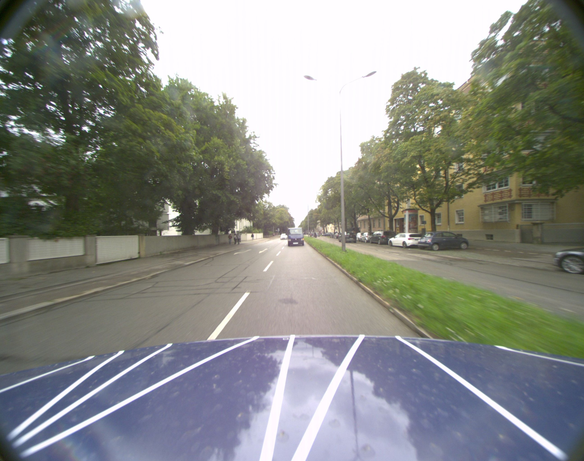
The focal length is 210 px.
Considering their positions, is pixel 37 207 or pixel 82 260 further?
pixel 82 260

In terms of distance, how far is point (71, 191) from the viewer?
853 cm

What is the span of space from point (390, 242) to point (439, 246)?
608 cm

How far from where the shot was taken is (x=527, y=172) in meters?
9.05

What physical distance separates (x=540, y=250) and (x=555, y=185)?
9319 millimetres

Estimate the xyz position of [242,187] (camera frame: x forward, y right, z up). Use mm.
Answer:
(18769, -4609, 4155)

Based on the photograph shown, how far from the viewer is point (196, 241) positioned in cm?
2108

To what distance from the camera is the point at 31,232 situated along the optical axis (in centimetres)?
811

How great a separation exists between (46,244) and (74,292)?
3998mm

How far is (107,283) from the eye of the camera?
26.1ft

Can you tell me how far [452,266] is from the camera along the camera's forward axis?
9617 mm

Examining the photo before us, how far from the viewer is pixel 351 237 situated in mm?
27242

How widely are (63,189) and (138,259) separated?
22.0 ft

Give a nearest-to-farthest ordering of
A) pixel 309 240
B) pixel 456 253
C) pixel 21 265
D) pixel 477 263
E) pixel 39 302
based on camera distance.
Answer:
pixel 39 302, pixel 21 265, pixel 477 263, pixel 456 253, pixel 309 240

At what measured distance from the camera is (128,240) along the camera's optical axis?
1281 centimetres

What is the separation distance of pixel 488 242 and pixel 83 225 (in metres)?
31.3

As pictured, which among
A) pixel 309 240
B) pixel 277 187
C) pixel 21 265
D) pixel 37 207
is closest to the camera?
pixel 21 265

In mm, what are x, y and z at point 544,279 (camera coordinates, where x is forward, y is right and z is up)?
(6979, 8543, -1596)

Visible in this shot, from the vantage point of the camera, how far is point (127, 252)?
12646mm

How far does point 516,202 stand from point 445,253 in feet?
32.1

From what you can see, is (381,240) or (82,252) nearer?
(82,252)

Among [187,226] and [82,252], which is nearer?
[82,252]

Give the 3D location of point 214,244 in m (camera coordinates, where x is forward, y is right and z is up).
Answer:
(25.81, -9.87, -1.43)
